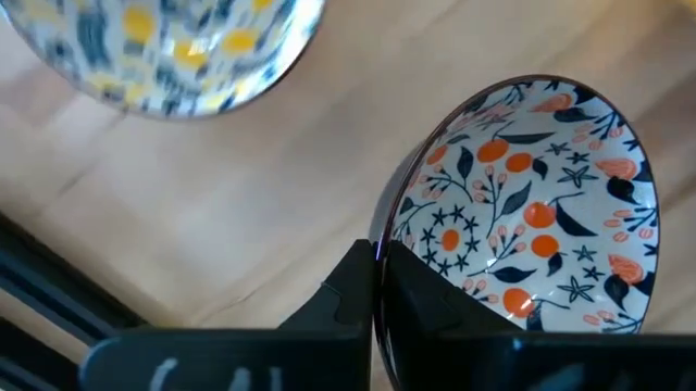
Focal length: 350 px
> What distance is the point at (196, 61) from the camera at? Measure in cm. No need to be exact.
18 cm.
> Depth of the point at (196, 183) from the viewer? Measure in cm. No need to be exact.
21 cm.
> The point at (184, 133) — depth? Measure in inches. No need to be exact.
8 in.
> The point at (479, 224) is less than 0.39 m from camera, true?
Yep.
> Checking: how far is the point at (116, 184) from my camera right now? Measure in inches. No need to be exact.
8 in.
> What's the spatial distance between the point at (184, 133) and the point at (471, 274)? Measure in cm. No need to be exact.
17 cm.
